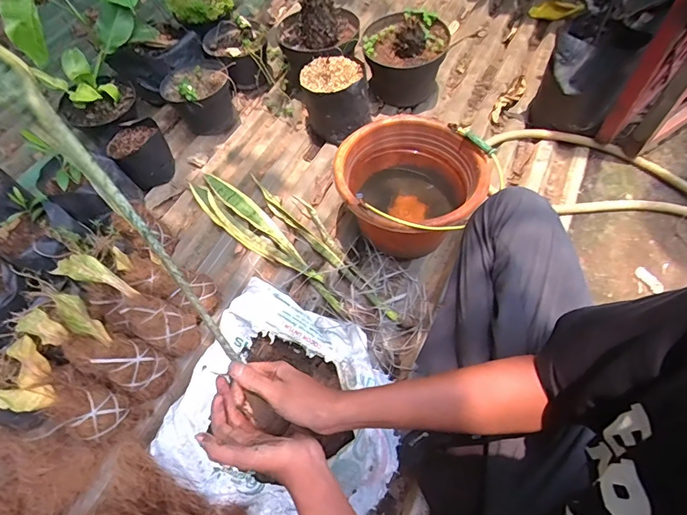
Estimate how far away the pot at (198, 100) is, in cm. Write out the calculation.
Edge pixels: (161, 96), (231, 96)
Physical span ≈ 18.3 cm
Span in pixels = 231 - 161 = 70 px
Focal length ≈ 420 px
Distance = focal length × physical span / span in pixels = 420 × 18.3 / 70 = 109.8 cm
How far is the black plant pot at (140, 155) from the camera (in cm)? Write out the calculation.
Edge pixels: (122, 123), (155, 187)
Physical span ≈ 17.6 cm
Span in pixels = √((155 - 122)² + (187 - 123)²) = 72 px
Distance = focal length × physical span / span in pixels = 420 × 17.6 / 72 = 102.7 cm
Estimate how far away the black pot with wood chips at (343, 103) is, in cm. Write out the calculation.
Edge pixels: (336, 56), (336, 145)
Physical span ≈ 22.2 cm
Span in pixels = 145 - 56 = 89 px
Distance = focal length × physical span / span in pixels = 420 × 22.2 / 89 = 104.8 cm
